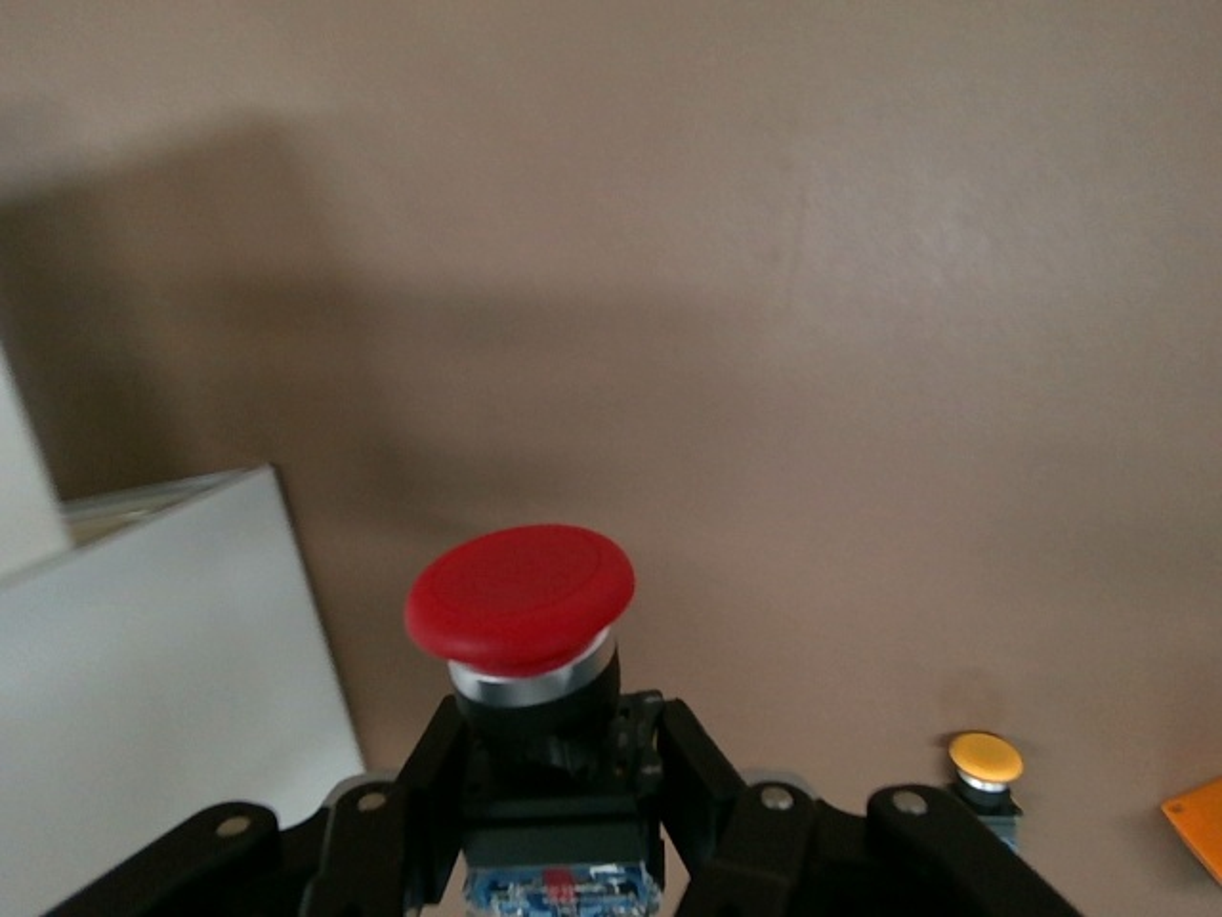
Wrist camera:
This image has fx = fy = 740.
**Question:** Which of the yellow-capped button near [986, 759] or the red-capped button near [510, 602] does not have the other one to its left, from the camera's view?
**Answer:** The red-capped button

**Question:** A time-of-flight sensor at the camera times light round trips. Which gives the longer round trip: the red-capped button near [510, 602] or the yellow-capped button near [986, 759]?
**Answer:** The yellow-capped button

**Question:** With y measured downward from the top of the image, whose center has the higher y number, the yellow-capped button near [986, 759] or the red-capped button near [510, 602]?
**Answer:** The yellow-capped button

